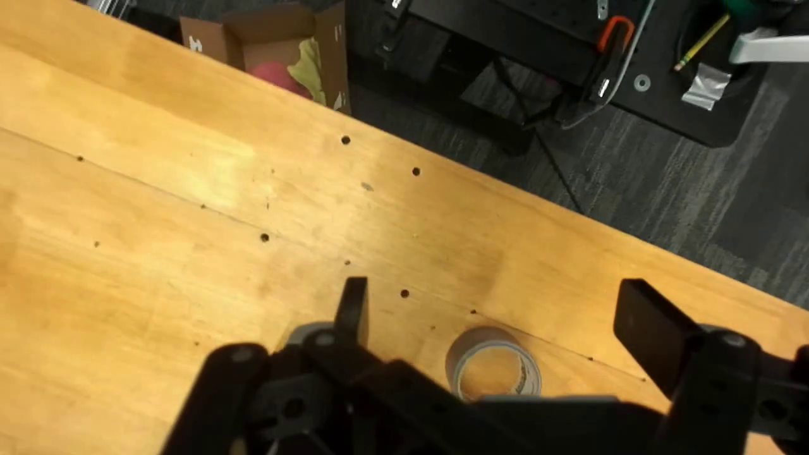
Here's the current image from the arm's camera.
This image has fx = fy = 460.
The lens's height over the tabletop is 490 millimeters.
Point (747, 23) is 48 millimeters above the tabletop.
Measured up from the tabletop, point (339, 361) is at 389 millimeters.
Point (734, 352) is 394 millimeters above the tabletop.
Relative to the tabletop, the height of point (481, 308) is 0 millimeters.
